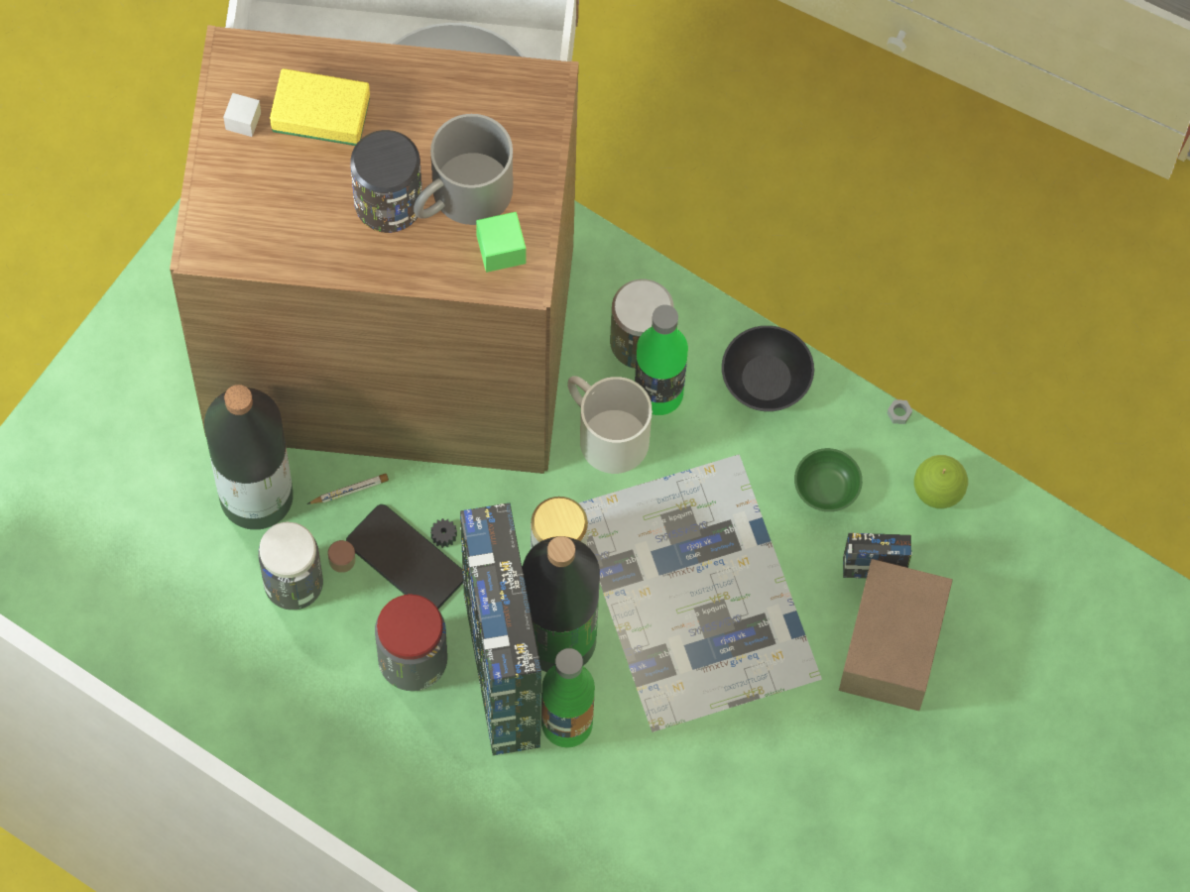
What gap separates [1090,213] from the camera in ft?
18.400

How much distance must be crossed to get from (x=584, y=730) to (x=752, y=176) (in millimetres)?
1407

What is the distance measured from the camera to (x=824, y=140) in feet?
18.517

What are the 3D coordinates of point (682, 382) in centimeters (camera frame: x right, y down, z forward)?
(10.4, -7.6, 456.7)

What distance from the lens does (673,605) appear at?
14.893 feet

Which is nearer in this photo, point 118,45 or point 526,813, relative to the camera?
point 526,813

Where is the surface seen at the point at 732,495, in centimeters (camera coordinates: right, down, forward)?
(16.4, 5.8, 459.1)

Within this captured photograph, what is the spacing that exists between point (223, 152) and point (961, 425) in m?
1.611

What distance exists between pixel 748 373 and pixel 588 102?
1115 millimetres

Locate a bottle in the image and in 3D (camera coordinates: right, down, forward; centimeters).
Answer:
[662,361], at (7.9, -9.9, 448.4)

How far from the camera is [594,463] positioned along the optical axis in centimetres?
458.8

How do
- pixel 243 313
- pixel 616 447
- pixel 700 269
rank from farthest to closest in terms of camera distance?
pixel 700 269 → pixel 616 447 → pixel 243 313

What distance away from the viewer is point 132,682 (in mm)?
4494

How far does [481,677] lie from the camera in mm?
4421

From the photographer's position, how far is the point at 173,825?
448.2 cm

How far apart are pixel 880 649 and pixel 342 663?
627 millimetres

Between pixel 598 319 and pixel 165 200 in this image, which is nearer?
pixel 598 319

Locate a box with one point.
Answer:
(876, 550)

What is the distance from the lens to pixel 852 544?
448.0 cm
